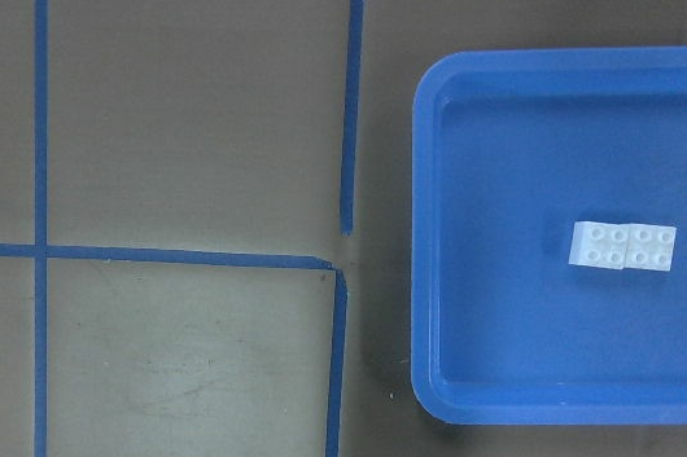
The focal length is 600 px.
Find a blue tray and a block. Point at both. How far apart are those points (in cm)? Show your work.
Blue tray: at (537, 143), depth ≈ 44.9 cm
Block: at (600, 244), depth ≈ 43.6 cm
Offset in the image plane ≈ 8.7 cm
Depth offset = 44.9 - 43.6 = 1.3 cm
Distance = sqrt(offset in the image plane^2 + depth offset^2) = sqrt(8.7^2 + 1.3^2) = 8.8 cm
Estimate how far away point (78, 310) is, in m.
0.486
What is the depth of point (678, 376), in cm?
46.3
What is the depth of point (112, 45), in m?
0.462
